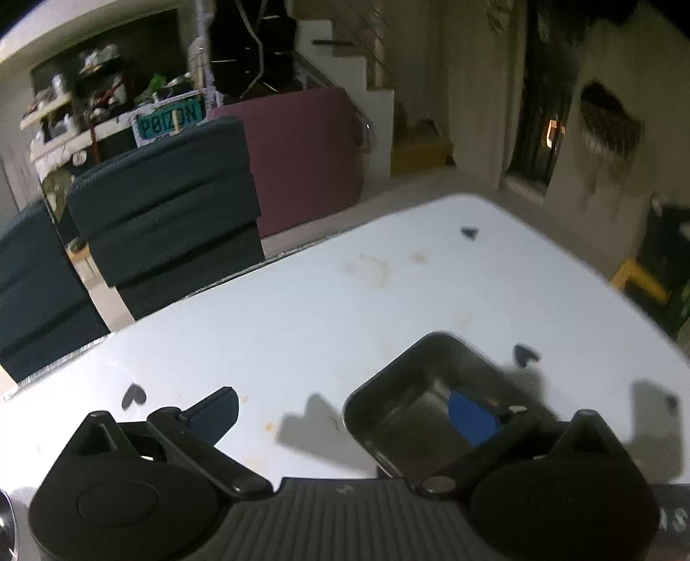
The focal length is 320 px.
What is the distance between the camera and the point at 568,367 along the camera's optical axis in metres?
0.24

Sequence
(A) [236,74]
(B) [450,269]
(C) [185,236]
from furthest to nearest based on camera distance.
(A) [236,74] > (C) [185,236] > (B) [450,269]

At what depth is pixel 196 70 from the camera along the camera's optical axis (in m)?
1.13

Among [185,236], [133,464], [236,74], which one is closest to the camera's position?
[133,464]

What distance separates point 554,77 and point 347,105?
56.83 inches

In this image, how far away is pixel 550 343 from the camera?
0.26m

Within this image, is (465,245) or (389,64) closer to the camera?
(465,245)

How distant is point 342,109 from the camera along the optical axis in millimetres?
1492

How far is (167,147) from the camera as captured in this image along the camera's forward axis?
0.47 meters

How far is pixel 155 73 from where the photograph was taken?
45.62 inches

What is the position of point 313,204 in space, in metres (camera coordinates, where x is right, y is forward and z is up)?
(-0.171, 1.734, 0.622)

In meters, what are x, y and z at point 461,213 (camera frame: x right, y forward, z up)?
(0.161, 0.408, 0.141)

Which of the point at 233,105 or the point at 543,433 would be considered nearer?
the point at 543,433

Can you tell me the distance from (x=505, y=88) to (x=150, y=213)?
2310 mm

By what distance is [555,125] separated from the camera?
5.076 feet

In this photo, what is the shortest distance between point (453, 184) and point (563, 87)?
1.16 meters

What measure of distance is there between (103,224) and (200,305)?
1.297 ft

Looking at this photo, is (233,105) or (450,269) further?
(233,105)

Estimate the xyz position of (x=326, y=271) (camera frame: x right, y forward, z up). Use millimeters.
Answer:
(-18, 328, 45)

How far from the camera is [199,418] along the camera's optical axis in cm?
10.0

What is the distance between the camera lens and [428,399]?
0.745 feet

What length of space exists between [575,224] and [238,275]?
2190 millimetres

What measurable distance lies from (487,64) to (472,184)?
0.98 m
